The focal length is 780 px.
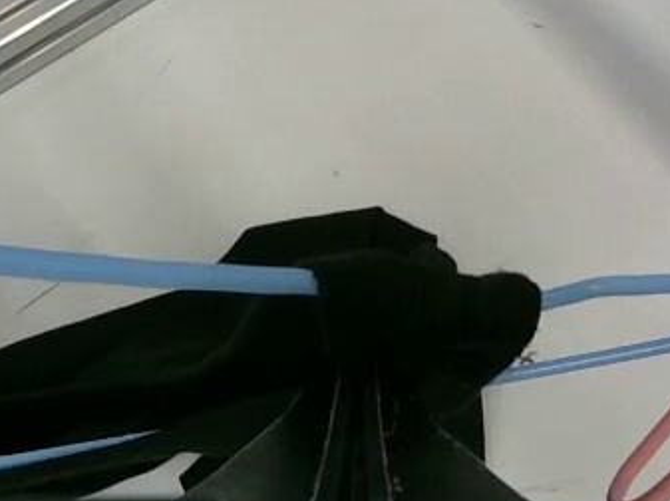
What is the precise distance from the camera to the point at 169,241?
0.51 meters

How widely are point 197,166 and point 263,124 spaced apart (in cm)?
5.4

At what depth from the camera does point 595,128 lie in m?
0.52

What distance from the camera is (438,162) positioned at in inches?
20.54

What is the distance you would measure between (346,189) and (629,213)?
0.18 m

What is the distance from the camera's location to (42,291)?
1.663ft

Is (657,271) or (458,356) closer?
(458,356)

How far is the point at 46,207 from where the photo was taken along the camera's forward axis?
1.740 feet

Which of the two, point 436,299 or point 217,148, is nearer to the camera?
point 436,299

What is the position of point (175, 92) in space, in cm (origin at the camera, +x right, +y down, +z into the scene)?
(-11.2, -11.1, 55.7)

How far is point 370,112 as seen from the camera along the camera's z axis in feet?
1.77

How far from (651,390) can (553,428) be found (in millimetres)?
64

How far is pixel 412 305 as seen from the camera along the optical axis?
137 mm

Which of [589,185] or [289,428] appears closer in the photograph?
[289,428]

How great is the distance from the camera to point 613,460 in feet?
1.45

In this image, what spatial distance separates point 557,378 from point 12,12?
0.44 meters

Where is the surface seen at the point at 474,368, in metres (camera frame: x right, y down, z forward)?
(0.026, 0.022, 0.143)
